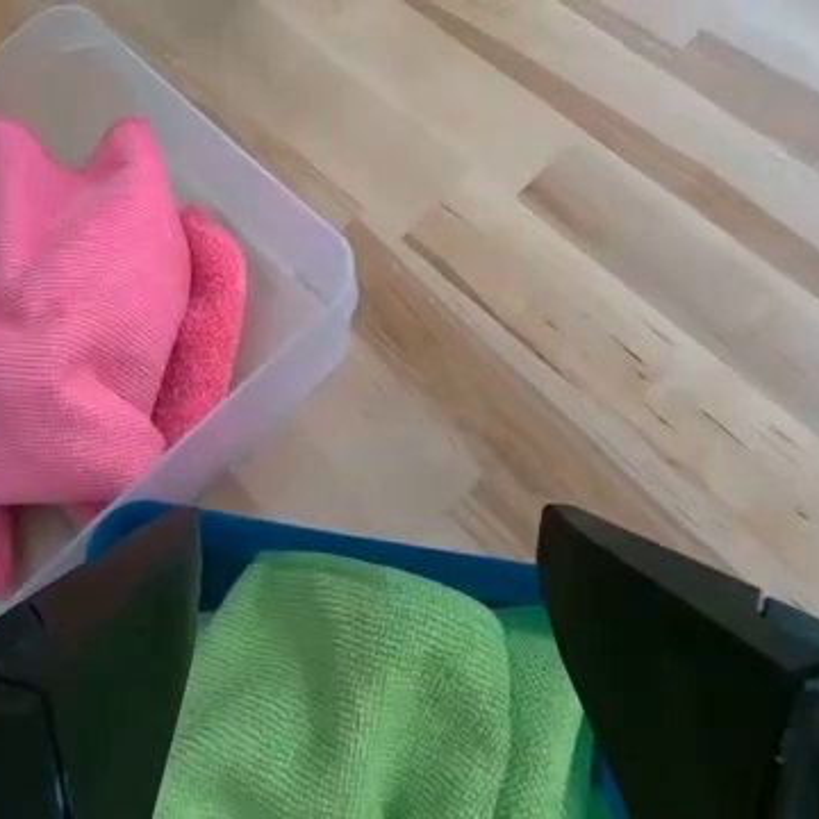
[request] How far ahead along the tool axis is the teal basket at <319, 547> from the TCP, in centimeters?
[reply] In the pointing direction, the distance still to close between the jaws and the teal basket at <319, 547> is 10.7 cm.
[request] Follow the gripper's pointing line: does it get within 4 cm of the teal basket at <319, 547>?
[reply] No.
